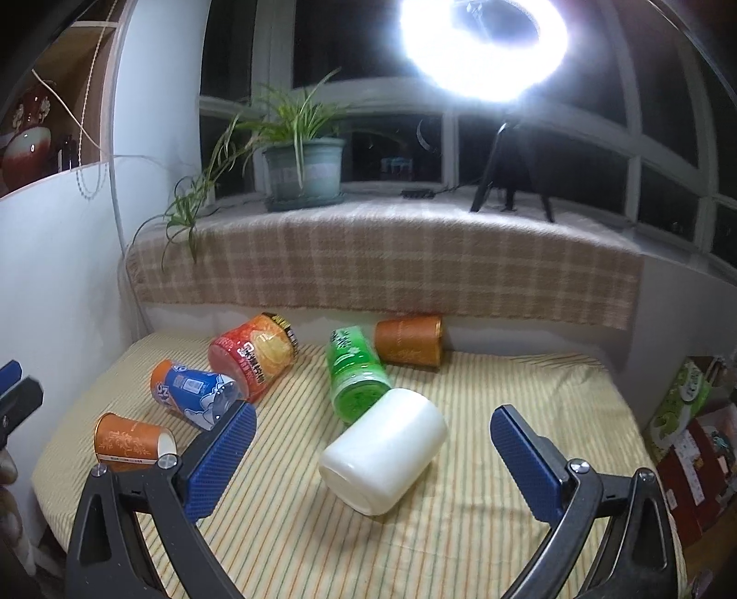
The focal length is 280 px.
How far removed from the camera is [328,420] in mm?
301

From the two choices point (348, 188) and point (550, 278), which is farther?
point (348, 188)

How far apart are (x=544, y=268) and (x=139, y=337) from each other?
777mm

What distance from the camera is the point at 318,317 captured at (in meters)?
0.42

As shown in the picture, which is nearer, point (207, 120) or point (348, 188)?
point (207, 120)

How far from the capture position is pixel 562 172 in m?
0.85

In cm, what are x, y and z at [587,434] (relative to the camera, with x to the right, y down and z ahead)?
(25.2, 13.4, 23.8)

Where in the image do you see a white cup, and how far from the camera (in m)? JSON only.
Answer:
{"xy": [385, 449], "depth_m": 0.192}

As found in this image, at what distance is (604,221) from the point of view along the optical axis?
863 mm

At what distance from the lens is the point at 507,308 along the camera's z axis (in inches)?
14.06

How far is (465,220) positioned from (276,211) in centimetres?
29.2

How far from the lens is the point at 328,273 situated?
379mm

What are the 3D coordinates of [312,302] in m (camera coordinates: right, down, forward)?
(-0.086, -0.024, 0.408)

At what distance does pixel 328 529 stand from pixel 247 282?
1.155 ft

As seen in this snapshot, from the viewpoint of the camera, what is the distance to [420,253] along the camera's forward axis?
0.34 metres

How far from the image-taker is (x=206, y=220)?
1.504ft

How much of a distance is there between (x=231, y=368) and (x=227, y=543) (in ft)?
0.62
